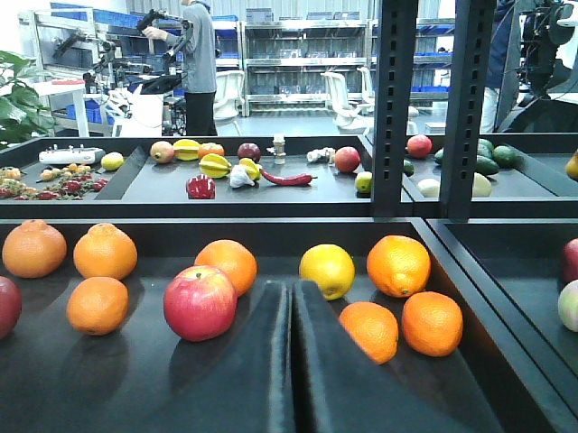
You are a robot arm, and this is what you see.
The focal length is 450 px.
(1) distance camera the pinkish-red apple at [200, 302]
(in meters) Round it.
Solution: In camera coordinates, the pinkish-red apple at [200, 302] has a depth of 0.56 m.
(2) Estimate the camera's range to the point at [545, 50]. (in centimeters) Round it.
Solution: Relative to the camera, the point at [545, 50] sits at a depth of 229 cm.
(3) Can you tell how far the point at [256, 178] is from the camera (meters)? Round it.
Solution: Relative to the camera, the point at [256, 178] sits at a depth of 1.29 m.
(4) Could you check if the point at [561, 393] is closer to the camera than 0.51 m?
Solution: Yes
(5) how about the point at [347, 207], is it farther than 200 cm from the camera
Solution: No
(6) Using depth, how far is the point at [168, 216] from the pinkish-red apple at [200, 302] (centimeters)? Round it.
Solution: The point at [168, 216] and the pinkish-red apple at [200, 302] are 40 cm apart.
